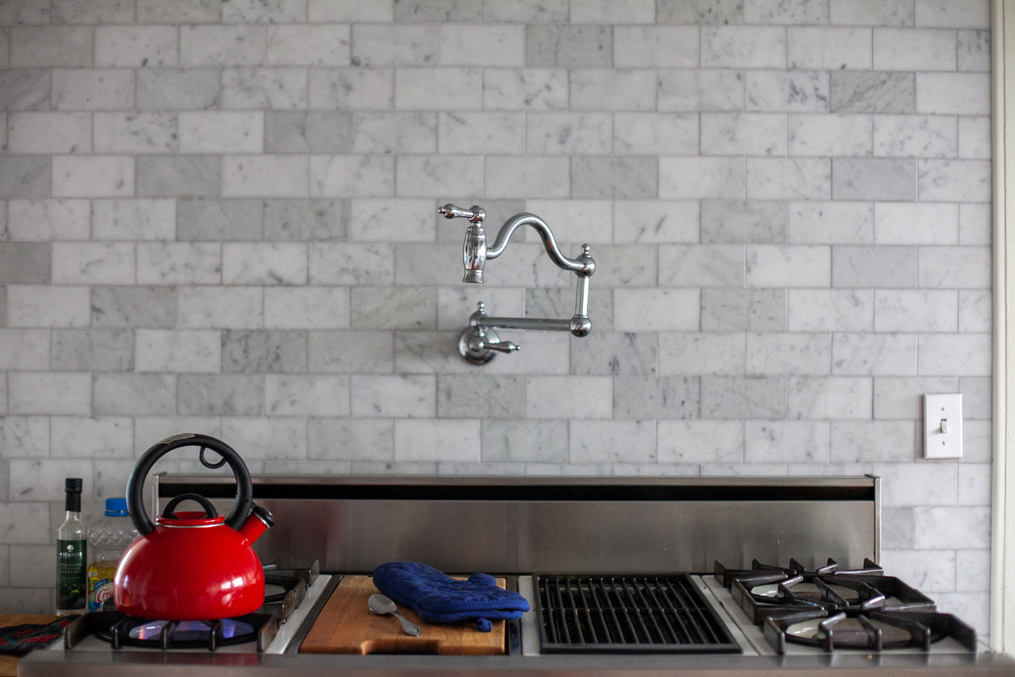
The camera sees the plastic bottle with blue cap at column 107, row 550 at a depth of 1.89 m.
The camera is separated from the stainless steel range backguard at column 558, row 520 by 1.86 m.
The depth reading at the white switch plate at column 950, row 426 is 1.92 m.
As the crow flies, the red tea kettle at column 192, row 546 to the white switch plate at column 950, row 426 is 1.30 m.
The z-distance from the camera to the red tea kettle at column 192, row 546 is 1.51 m.
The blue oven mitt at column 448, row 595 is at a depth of 1.57 m.
